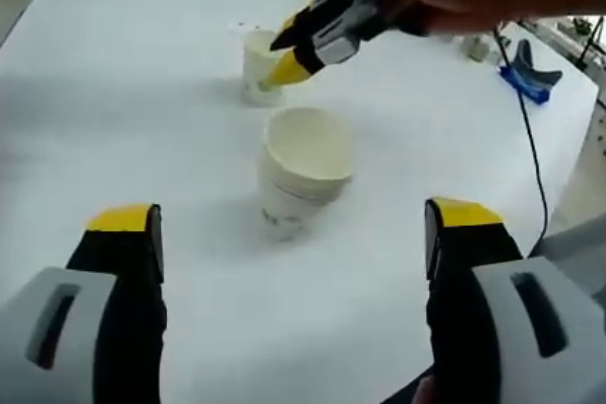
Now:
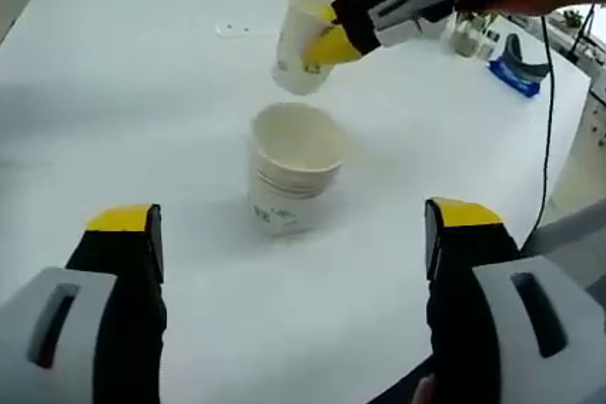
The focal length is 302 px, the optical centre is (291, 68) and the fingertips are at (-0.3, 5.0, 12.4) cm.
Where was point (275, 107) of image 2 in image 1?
[288, 111]
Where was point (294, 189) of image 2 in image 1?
[303, 195]
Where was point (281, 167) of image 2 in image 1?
[292, 173]
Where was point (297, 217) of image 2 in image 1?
[304, 222]
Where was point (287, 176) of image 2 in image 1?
[298, 182]
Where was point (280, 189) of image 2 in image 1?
[290, 195]
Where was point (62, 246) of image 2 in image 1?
[64, 242]
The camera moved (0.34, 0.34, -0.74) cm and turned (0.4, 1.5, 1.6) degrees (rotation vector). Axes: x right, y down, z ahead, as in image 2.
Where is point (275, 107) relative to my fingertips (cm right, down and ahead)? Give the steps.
Match in image 1: (288, 111)
Lens distortion: small
Corrected for the turn = (288, 111) rotated by (-0.4, -1.5, -1.6) degrees = (281, 113)
Shift in x = 281 - 275 = 6 px, too small to triangulate
Depth by eye ≈ 25.1 cm
Right of the camera = (x - centre x) × depth / focal length = (275 - 291) × 25.1 / 302 = -1.3 cm
Down from the camera = (y - centre y) × depth / focal length = (107 - 68) × 25.1 / 302 = 3.2 cm
From the fingertips = (right, down, depth) - fingertips = (-1.3, 3.2, 25.1) - (-0.3, 5.0, 12.4) = (-1.0, -1.8, 12.7) cm
Is that point where the fingertips would close? no
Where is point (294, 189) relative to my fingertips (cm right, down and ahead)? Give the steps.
Match in image 1: (303, 195)
Lens distortion: small
Corrected for the turn = (303, 195) rotated by (-0.4, -1.5, -1.6) degrees = (299, 197)
Shift in y = 197 - 189 = 8 px, too small to triangulate
Depth by eye ≈ 20.8 cm
Right of the camera ≈ 0.2 cm
Down from the camera ≈ 8.8 cm
From the fingertips = (right, down, depth) - fingertips = (0.2, 8.8, 20.8) - (-0.3, 5.0, 12.4) = (0.5, 3.8, 8.4) cm
Is that point where the fingertips would close? no
